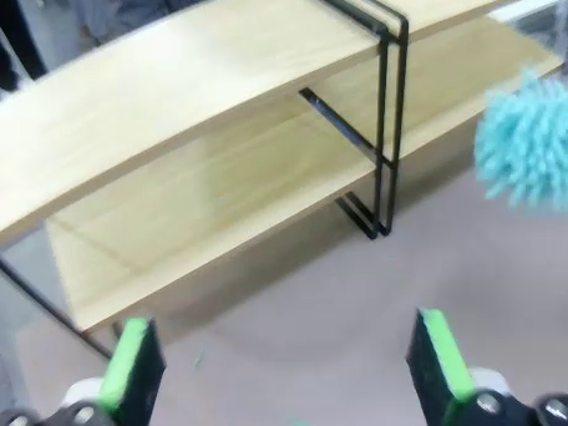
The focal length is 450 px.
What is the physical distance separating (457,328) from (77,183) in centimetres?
50.1

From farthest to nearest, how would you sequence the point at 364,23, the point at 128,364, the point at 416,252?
the point at 416,252 > the point at 364,23 > the point at 128,364

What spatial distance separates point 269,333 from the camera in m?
0.607

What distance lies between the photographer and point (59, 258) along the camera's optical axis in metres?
0.531

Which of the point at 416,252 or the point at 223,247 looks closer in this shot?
the point at 223,247

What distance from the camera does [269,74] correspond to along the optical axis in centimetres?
38.9

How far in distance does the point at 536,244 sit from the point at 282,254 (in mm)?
398

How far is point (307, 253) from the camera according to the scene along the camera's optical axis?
67.3 cm

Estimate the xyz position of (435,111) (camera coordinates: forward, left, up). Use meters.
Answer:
(0.588, -0.209, 0.139)

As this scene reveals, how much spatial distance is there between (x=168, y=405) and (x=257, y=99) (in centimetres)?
42.3

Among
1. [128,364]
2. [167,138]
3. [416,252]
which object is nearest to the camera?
[128,364]

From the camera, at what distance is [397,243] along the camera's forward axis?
661mm

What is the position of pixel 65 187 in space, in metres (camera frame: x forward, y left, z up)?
(0.341, 0.179, 0.021)

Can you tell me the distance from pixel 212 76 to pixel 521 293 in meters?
0.511

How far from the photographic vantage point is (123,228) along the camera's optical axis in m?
0.543

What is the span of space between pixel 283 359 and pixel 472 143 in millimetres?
493

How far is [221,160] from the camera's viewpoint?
59.0cm

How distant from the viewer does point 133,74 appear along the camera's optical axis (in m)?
0.421

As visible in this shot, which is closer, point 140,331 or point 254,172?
point 140,331

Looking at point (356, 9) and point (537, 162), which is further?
point (356, 9)

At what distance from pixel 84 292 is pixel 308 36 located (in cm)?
38.0

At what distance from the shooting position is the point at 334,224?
69.6cm

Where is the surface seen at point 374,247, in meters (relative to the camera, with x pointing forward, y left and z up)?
(0.664, -0.135, -0.051)
